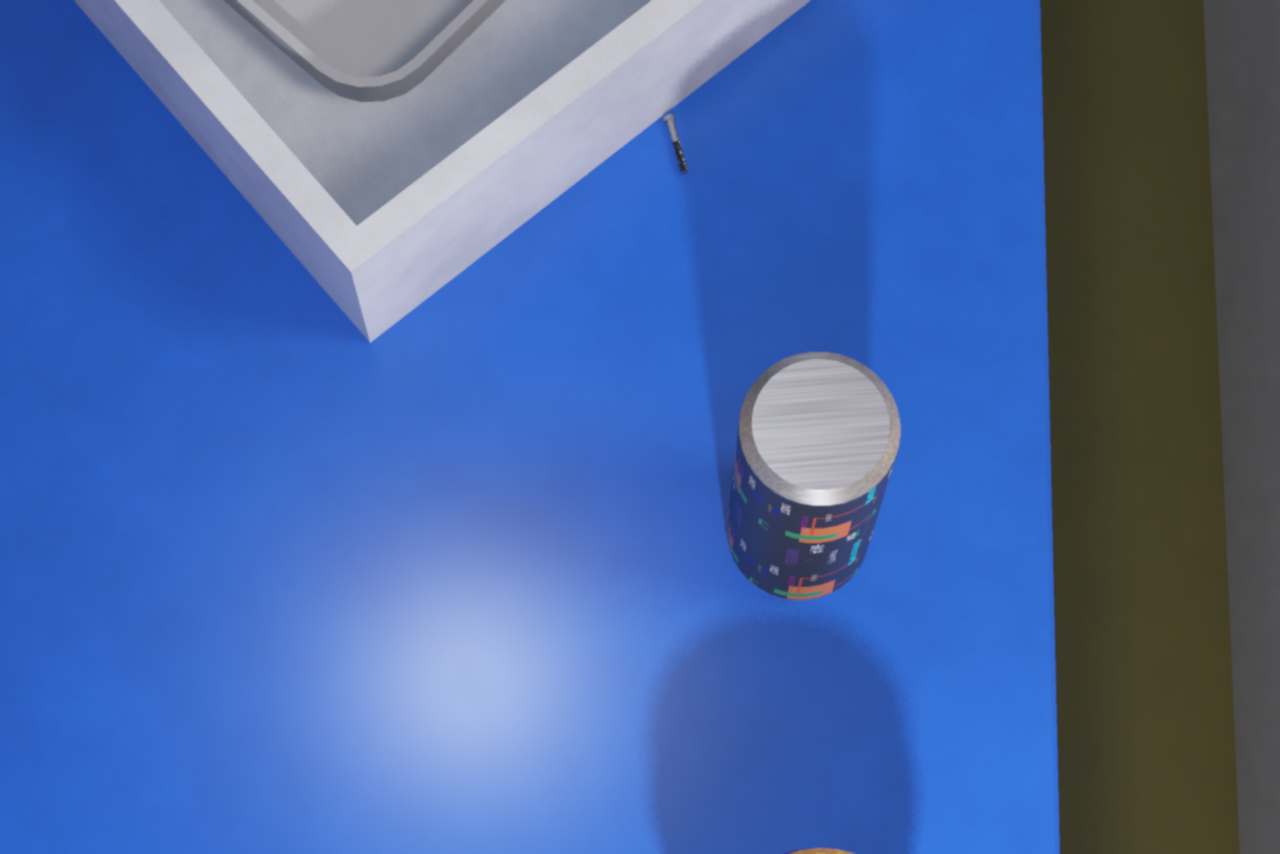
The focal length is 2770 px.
<question>What's the depth to the bolt at column 676, row 142?
A) 52.6cm
B) 107.6cm</question>
<answer>B) 107.6cm</answer>
<question>If I'm looking through this camera, how far away is the can at column 810, row 473?
A) 21.9cm
B) 89.8cm
C) 10.8cm
D) 44.4cm</question>
<answer>B) 89.8cm</answer>
<question>Tell me how far into the scene the point at column 295, row 5 sits, measured from the camera.
A) 498.2cm
B) 109.1cm
C) 233.1cm
D) 51.0cm</question>
<answer>B) 109.1cm</answer>
